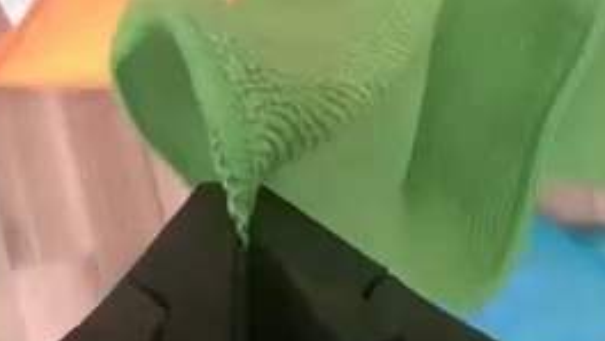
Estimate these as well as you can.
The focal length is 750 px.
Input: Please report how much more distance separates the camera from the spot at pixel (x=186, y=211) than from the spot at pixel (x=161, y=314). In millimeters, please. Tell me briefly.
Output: Something like 26 millimeters.
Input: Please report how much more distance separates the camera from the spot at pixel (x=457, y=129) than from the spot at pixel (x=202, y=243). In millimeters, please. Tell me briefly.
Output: Something like 133 millimeters.
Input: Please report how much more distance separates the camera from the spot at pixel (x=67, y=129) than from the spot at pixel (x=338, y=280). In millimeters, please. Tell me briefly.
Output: Something like 225 millimeters.
